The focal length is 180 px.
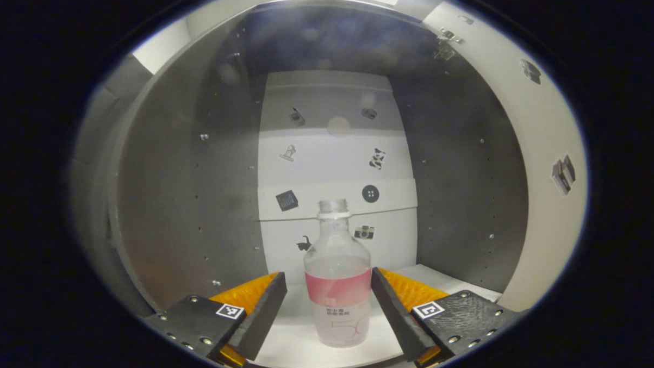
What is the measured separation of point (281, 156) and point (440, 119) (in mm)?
359

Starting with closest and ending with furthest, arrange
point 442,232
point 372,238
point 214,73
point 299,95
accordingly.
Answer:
point 214,73 → point 442,232 → point 372,238 → point 299,95

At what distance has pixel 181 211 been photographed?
107 millimetres

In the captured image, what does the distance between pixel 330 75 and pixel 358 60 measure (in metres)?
0.105

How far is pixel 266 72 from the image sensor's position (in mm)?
398

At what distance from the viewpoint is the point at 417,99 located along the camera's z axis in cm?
33.7

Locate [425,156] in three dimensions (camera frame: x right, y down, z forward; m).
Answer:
(0.227, -0.073, 0.350)

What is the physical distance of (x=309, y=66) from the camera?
1.360ft

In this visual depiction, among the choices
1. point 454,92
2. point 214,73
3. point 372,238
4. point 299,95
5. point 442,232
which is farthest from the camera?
point 299,95

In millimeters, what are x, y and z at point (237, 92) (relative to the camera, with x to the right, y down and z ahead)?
(-148, -173, 222)

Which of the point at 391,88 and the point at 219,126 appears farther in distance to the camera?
the point at 391,88

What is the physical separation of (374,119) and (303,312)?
511mm

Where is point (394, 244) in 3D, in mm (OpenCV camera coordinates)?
(162, 165, 373)

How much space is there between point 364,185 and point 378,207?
0.065 metres

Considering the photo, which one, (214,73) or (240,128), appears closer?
(214,73)

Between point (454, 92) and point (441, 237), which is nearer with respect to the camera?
point (454, 92)

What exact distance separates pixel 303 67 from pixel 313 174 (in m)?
0.391

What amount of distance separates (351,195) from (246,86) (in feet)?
1.120

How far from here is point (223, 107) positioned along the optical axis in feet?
0.600

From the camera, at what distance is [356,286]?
0.120 meters

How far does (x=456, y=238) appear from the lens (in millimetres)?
250

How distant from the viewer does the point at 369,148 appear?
404mm

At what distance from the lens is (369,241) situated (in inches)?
14.46
